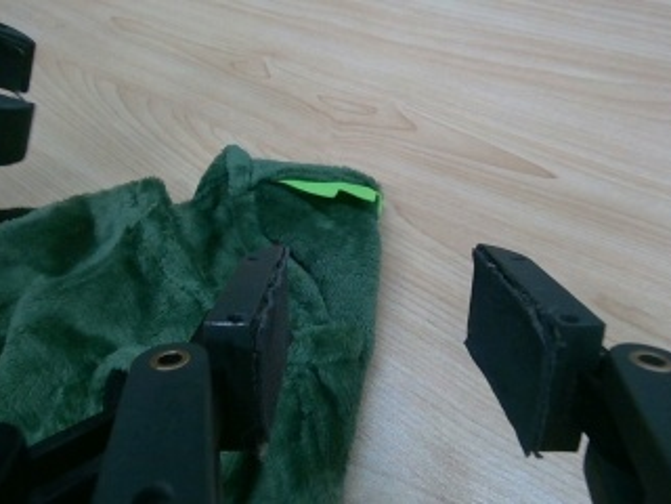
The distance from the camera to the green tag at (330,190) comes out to 0.185 metres.
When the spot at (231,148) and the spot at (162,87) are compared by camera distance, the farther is the spot at (162,87).
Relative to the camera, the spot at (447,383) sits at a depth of 0.163 metres.
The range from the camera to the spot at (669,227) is 0.187 metres.
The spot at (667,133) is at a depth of 0.215 metres.
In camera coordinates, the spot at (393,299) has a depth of 0.184 metres.
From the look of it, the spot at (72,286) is 0.173 metres from the camera.
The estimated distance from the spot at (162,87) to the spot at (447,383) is 0.242 metres.
